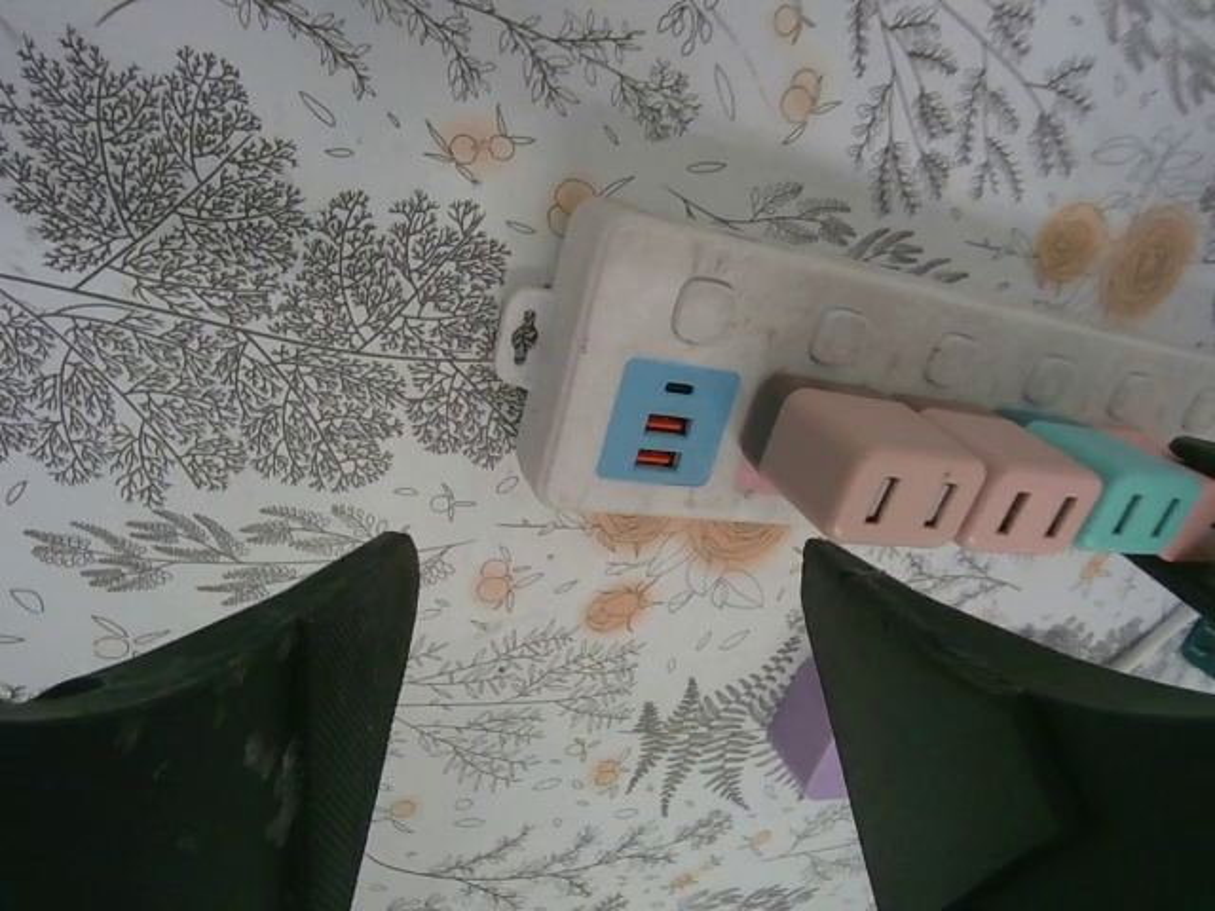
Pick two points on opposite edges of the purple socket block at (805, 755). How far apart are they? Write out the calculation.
Real size ≈ 4.4 cm
Opposite edges: (789, 688), (817, 800)
Apparent size = sqrt((817 - 789)^2 + (800 - 688)^2) = 115 px
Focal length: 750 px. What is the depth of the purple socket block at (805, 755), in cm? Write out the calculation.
Depth = focal length * real size / apparent size = 750 * 4.4 / 115 = 28.7 cm
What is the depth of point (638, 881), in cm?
33.5
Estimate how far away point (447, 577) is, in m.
0.230
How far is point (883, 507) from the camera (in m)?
0.171
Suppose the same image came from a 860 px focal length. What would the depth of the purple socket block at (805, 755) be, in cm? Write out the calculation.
Depth = focal length * real size / apparent size = 860 * 4.4 / 115 = 32.9 cm
